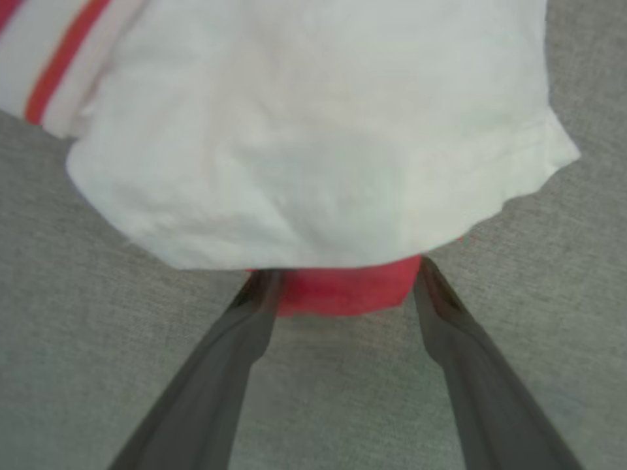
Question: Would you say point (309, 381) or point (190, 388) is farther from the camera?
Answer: Point (309, 381)

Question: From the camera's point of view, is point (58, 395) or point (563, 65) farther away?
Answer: Point (58, 395)

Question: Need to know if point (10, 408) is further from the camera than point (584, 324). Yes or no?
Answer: Yes

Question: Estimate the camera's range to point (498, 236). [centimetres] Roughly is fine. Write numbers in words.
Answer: Ten centimetres

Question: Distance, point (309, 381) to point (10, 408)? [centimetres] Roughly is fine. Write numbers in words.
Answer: Twelve centimetres

